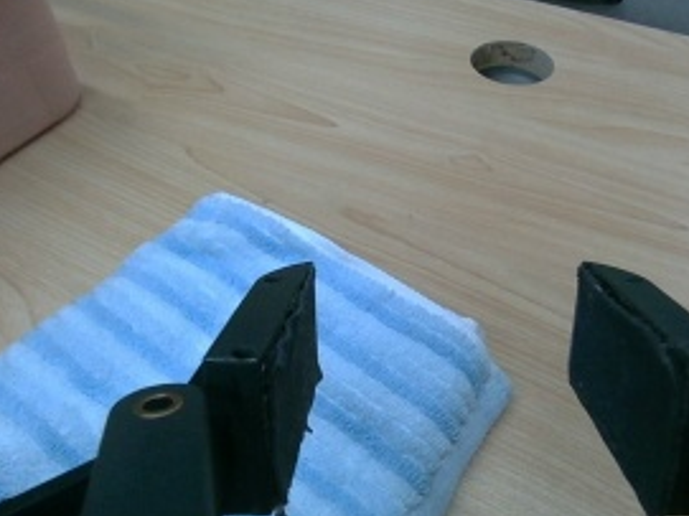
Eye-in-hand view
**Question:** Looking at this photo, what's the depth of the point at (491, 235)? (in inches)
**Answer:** It's roughly 9.2 in from the lens.

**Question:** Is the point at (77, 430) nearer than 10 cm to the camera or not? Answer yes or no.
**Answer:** no

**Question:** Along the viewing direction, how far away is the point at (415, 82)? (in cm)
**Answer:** About 31.1 cm.

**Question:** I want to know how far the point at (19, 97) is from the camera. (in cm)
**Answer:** Roughly 27.3 cm from the viewpoint.

